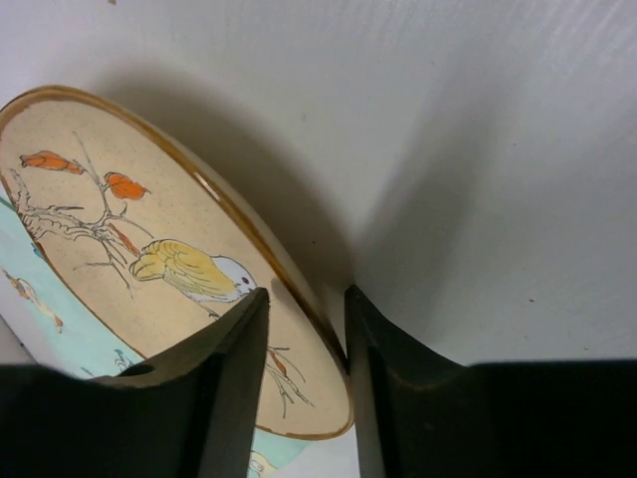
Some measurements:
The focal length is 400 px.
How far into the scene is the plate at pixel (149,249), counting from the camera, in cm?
~17.6 cm
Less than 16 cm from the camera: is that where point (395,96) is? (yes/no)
yes
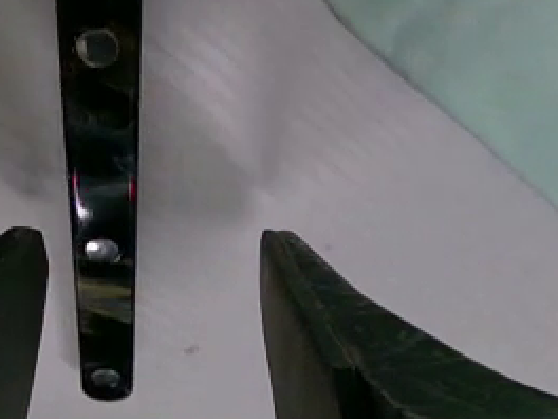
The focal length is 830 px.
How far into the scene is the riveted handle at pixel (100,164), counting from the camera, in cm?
~13.4 cm
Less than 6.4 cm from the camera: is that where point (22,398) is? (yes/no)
no
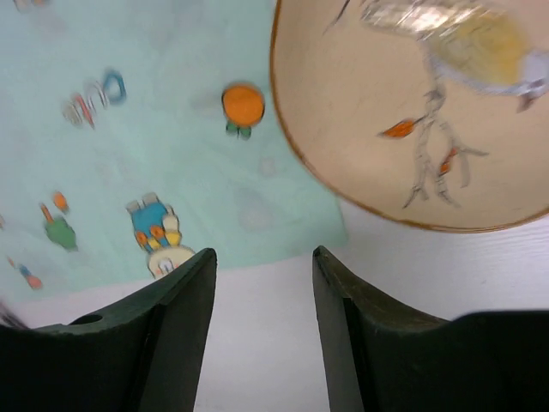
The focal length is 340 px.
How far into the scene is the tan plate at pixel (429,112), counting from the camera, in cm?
~21.2 cm
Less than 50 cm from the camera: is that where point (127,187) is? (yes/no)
yes
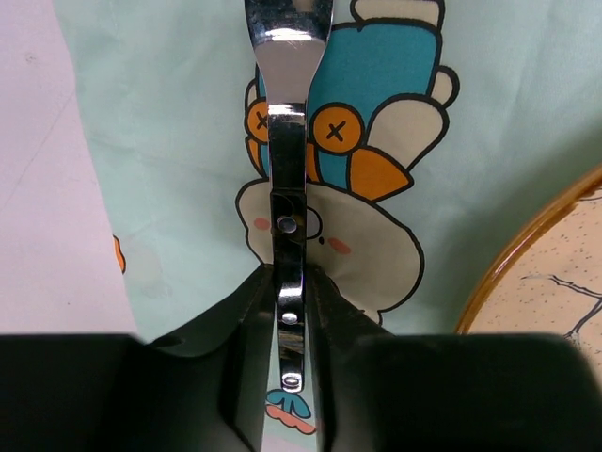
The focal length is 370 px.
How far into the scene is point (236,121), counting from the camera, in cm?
~12.7 cm
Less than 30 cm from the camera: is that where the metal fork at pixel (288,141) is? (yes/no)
yes
